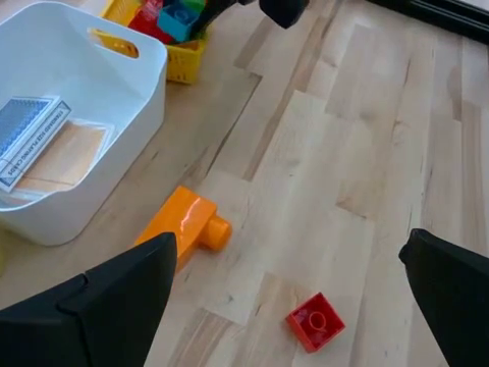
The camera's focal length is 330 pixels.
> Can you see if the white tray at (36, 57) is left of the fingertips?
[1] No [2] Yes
2
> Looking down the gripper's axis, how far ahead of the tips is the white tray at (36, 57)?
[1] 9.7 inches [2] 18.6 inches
1
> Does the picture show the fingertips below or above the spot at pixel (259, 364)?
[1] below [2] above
2
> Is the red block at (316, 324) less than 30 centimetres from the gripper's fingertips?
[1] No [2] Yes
2
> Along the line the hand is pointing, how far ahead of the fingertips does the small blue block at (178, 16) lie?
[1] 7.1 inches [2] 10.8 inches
2
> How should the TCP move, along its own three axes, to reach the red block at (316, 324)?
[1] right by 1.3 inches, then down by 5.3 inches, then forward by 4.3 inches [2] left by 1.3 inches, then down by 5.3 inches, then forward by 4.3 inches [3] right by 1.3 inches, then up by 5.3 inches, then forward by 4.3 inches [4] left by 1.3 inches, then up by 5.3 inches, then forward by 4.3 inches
1
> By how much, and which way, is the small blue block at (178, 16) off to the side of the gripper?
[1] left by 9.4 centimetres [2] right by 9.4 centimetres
1
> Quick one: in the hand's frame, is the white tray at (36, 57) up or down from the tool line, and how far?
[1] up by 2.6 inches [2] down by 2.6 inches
1
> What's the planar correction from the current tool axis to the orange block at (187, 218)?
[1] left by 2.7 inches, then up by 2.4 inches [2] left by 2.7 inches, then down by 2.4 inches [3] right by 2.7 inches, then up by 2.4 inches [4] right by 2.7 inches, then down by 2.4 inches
2
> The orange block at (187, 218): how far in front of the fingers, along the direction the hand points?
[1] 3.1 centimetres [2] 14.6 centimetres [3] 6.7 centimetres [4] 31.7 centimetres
2
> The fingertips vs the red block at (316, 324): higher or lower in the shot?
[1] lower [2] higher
2
